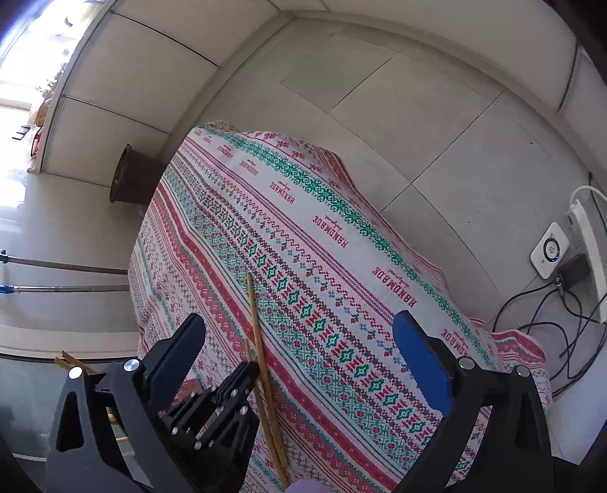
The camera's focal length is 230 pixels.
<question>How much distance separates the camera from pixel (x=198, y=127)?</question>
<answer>~39.8 cm</answer>
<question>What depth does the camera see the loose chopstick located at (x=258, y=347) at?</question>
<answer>~22.6 cm</answer>
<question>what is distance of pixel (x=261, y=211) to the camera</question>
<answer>~24.7 cm</answer>
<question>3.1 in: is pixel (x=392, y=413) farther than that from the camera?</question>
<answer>Yes</answer>
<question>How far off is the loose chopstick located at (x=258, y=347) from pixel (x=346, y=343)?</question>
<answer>~9.8 cm</answer>
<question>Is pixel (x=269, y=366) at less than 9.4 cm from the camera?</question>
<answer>No</answer>
